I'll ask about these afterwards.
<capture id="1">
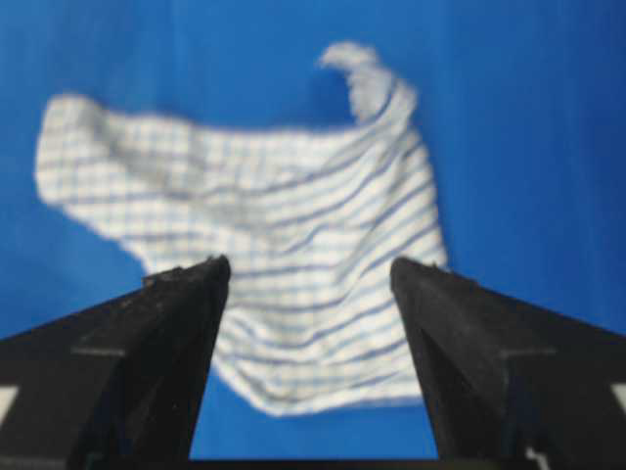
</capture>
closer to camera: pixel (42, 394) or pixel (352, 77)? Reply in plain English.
The nearer to the camera, of pixel (42, 394) and pixel (352, 77), is pixel (42, 394).
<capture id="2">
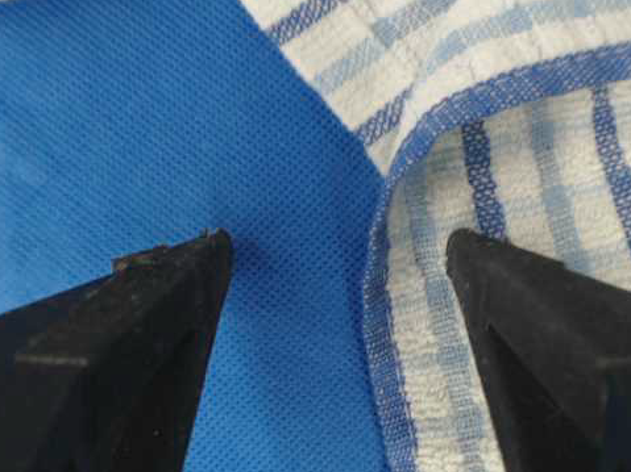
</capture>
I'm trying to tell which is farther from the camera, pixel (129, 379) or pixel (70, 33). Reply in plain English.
When pixel (129, 379) and pixel (70, 33) are compared by camera distance, the farther is pixel (70, 33).
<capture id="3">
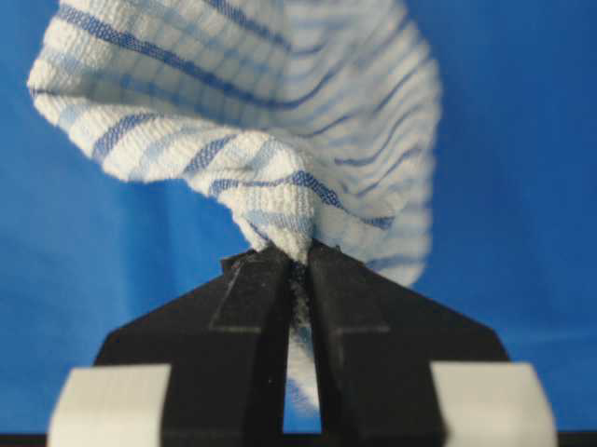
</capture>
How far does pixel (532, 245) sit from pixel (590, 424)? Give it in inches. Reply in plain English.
The distance of pixel (590, 424) from pixel (532, 245) is about 4.3 inches.
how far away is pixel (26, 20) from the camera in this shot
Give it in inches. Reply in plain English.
Along the camera's viewing axis, pixel (26, 20) is 14.2 inches out.
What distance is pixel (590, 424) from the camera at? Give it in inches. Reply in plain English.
In camera coordinates, pixel (590, 424) has a depth of 13.8 inches.
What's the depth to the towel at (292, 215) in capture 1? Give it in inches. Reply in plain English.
The camera sees the towel at (292, 215) in capture 1 at a depth of 17.1 inches.
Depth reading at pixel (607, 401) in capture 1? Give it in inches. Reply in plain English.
Measured from the camera, pixel (607, 401) in capture 1 is 3.1 inches away.
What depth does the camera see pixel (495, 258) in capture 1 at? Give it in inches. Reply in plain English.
Pixel (495, 258) in capture 1 is at a depth of 17.5 inches.
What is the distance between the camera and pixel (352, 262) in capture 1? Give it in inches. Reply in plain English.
The distance between the camera and pixel (352, 262) in capture 1 comes out to 16.7 inches.
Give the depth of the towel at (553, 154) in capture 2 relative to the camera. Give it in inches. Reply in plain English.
The distance from the camera to the towel at (553, 154) in capture 2 is 6.7 inches.
